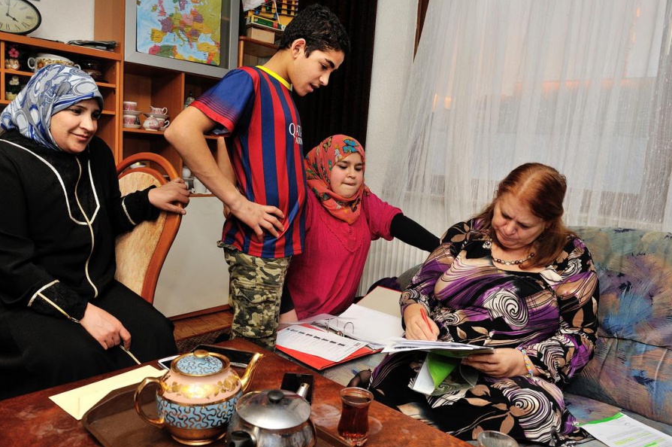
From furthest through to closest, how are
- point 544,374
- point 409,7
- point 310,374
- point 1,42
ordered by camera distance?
point 409,7, point 1,42, point 544,374, point 310,374

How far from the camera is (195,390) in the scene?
2.48 ft

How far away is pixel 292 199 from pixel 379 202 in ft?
2.57

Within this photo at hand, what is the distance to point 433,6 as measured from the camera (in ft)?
7.81

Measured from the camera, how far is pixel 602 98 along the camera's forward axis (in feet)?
6.23

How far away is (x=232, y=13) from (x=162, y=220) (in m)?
1.92

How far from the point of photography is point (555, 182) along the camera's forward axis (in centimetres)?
136

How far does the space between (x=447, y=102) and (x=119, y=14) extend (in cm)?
179

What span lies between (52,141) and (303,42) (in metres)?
0.79

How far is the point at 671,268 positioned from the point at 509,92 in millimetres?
1047

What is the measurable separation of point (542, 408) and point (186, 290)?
222cm

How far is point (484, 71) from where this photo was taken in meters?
2.22

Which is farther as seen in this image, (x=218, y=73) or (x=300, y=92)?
(x=218, y=73)

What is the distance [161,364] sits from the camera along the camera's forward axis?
3.66 ft

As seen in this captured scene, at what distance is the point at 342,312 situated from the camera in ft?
6.63

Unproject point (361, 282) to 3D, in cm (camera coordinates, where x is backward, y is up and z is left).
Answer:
(-284, -35, -15)

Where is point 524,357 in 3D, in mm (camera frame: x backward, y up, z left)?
(-1248, -342, -482)

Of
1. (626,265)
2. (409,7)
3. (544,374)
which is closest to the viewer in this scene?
(544,374)

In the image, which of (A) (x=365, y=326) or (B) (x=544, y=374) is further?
(A) (x=365, y=326)

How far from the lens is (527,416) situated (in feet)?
3.73

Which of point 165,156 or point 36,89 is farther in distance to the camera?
point 165,156

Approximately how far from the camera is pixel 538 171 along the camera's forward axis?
1369mm

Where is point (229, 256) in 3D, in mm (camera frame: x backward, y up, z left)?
(-1479, -101, 327)
